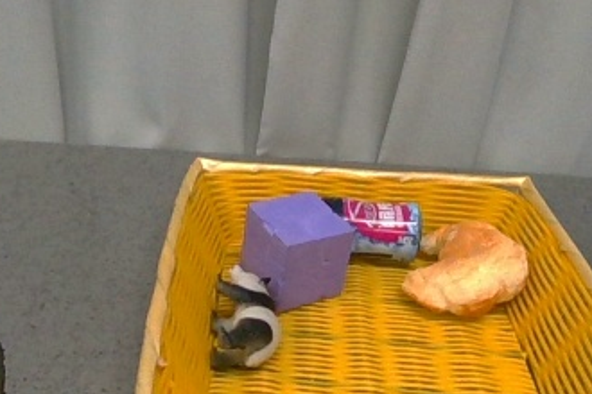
Determine if the yellow tray located at (151,378) is positioned left of the end effector.

Yes.

Estimate the camera's range to the yellow tray located at (151,378). Write numbers in words.

Thirty-seven centimetres.

